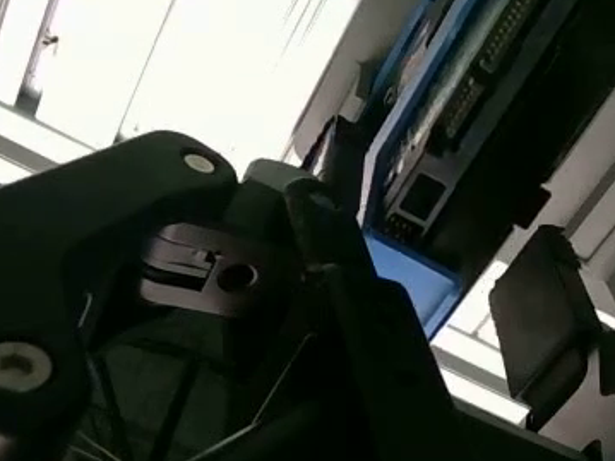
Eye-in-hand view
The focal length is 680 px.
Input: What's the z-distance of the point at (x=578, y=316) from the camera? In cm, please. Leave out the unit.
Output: 12.4
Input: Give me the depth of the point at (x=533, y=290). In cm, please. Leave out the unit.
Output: 14.4
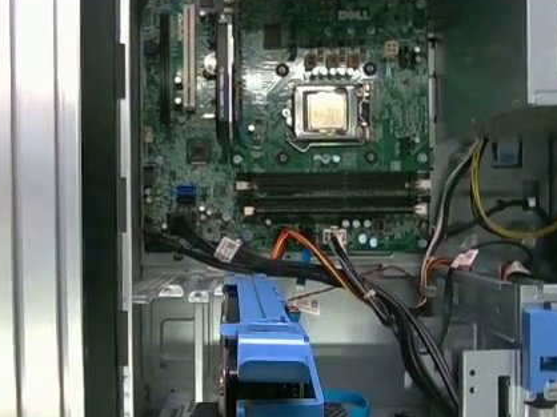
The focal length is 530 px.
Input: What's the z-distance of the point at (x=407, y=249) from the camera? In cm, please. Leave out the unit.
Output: 46.4
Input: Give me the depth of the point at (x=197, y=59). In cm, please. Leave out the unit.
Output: 44.7
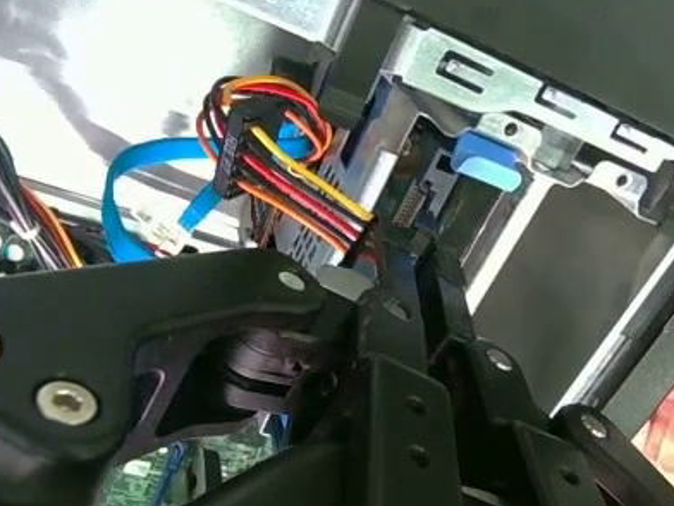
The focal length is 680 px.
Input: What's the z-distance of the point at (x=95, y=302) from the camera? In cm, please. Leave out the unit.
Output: 8.7
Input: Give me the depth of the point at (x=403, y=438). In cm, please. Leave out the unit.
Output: 8.4
